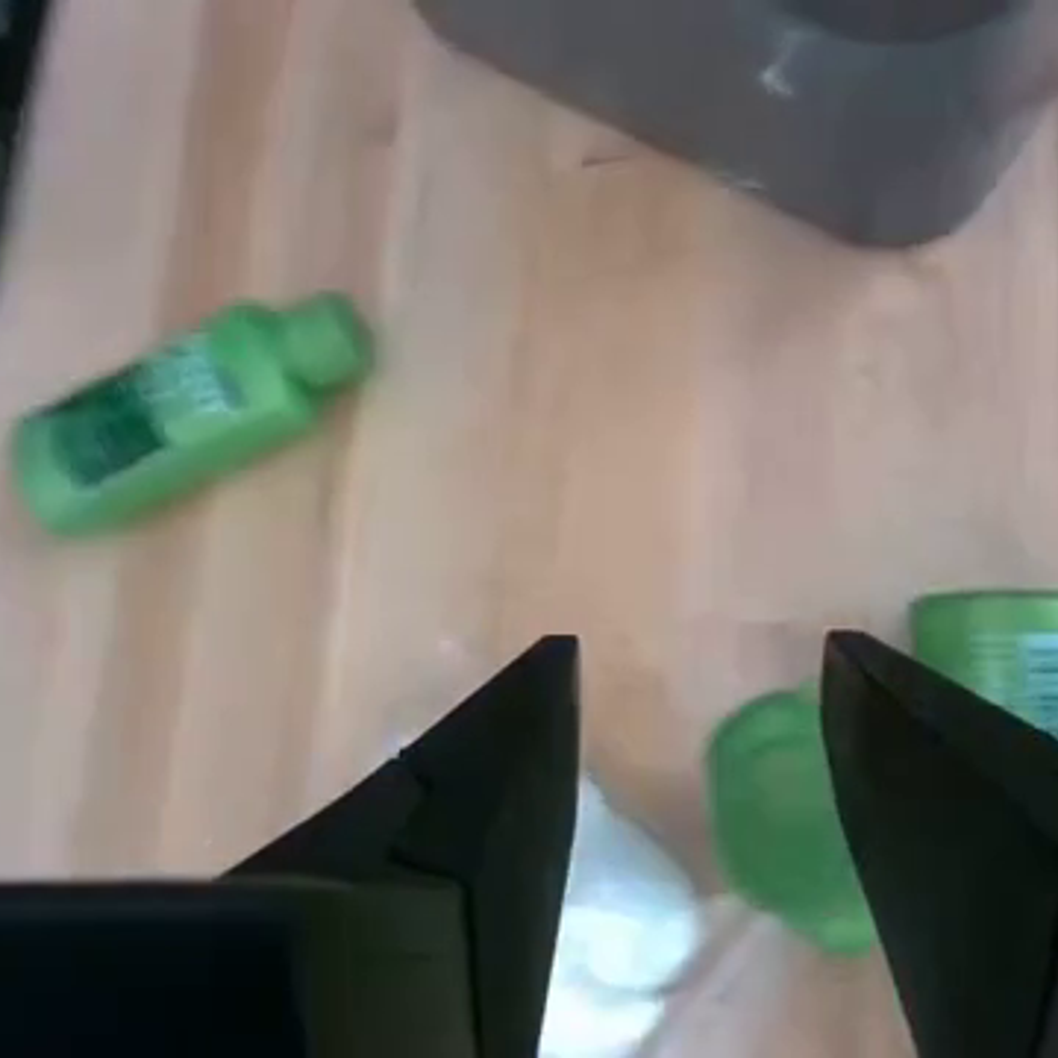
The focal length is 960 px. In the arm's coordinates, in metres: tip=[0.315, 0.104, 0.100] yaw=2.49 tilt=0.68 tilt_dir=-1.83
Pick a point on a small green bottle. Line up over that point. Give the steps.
Small green bottle: at (213, 401)
Going straight down, the gripper lands at: (754, 697)
Error right in the picture ≈ -0.143 m
Error up in the picture ≈ 0.081 m
Picture right, in the arm's axes = (cos(yaw), sin(yaw)) = (cos(2.49), sin(2.49)) = (-0.795, 0.606)
Picture up, in the arm's axes = (-sin(yaw), cos(yaw)) = (-0.606, -0.795)
Move = error right × picture right + error up × picture up = -0.143 × (-0.795, 0.606) + 0.081 × (-0.606, -0.795) = (0.065, -0.151) m
New position = tip + move = (0.315, 0.104) + (0.065, -0.151) = (0.380, -0.047) m
Length of the move = √(0.065² + (-0.151)²) = 0.164 m
Lined up already (within 0.02 m)? 0.164 ≥ 0.02, so no
